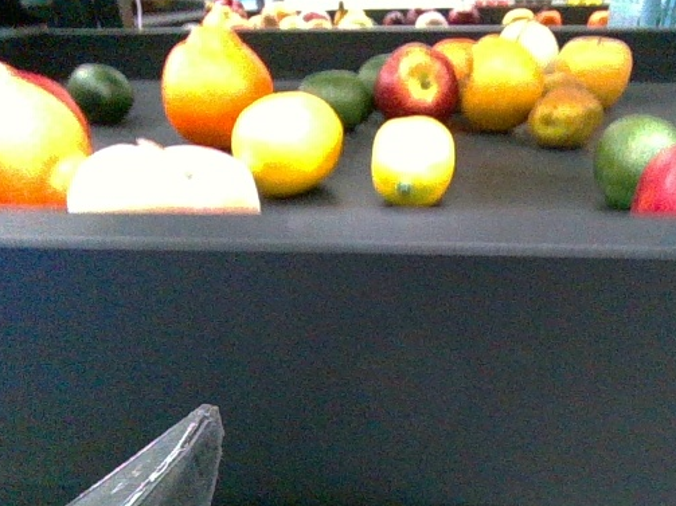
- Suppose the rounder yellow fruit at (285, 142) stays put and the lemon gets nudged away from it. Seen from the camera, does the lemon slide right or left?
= right
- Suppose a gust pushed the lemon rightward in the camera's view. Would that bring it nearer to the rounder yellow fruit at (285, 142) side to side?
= no
